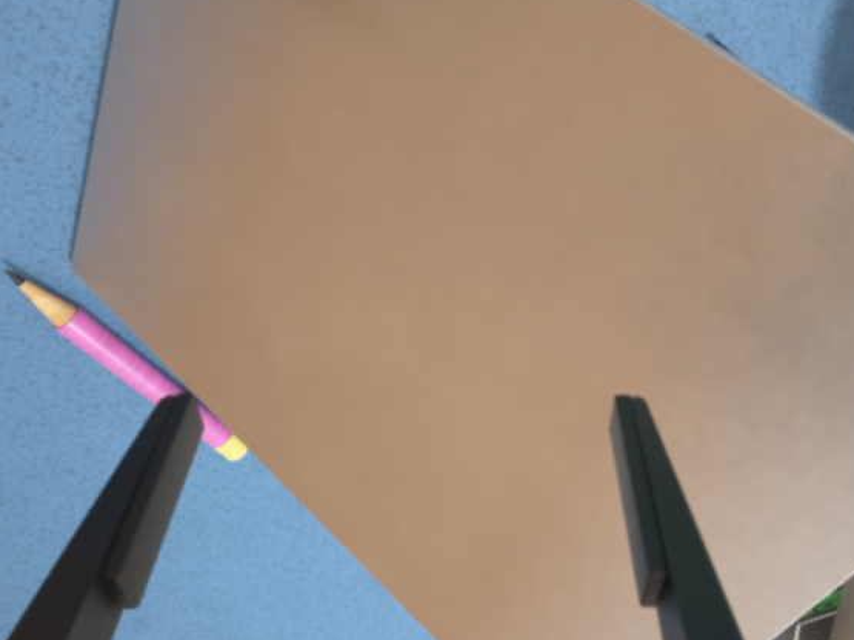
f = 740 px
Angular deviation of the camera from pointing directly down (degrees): 42
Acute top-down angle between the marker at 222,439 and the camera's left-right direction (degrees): 62
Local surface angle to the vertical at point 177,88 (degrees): 41
